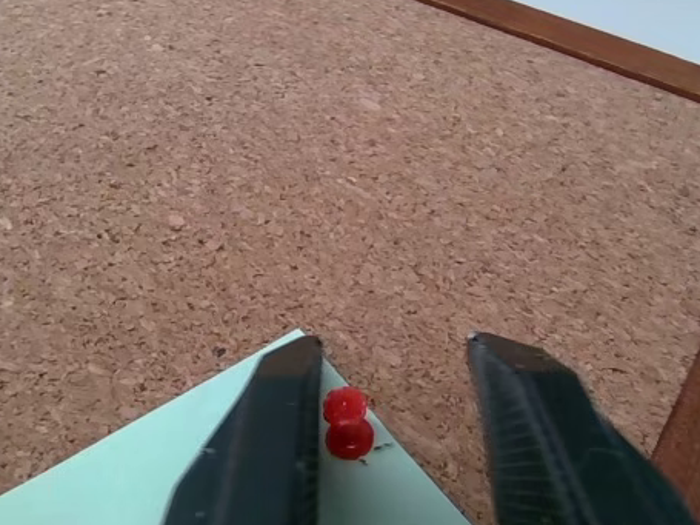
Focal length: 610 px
Pixel x=682, y=170 has a depth from the camera of 150 mm.
Pixel x=574, y=391 has a depth from the camera of 76 mm.
Depth-wise, of pixel x=525, y=310 and pixel x=499, y=147, the nearer is pixel x=525, y=310.
The camera sees pixel x=250, y=199 at a depth of 133 mm.
The estimated depth of pixel x=386, y=288 from the camera is 118 mm.
